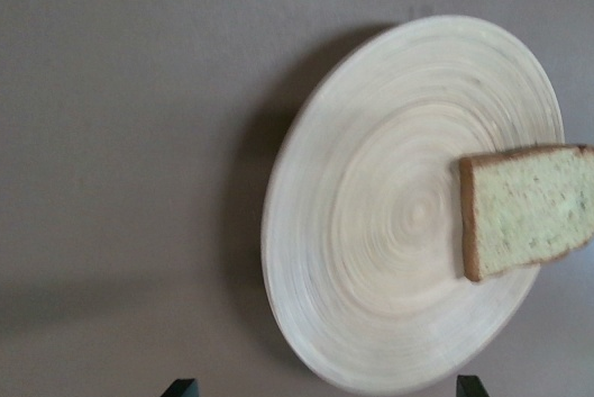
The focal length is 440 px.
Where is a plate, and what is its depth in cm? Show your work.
Pixel: (377, 308)
Edges: (370, 393), (444, 16)
Apparent span = sqrt((444 - 370)**2 + (393 - 16)**2) = 384 px
Real span ~ 29.5 cm
Distance from the camera = focal length * real span / apparent span = 440 * 29.5 / 384 = 33.8 cm
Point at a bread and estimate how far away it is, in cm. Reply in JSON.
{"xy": [531, 201], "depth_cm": 38.8}
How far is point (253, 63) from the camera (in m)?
0.268
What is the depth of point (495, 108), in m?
0.366
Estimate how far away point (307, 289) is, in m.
0.304
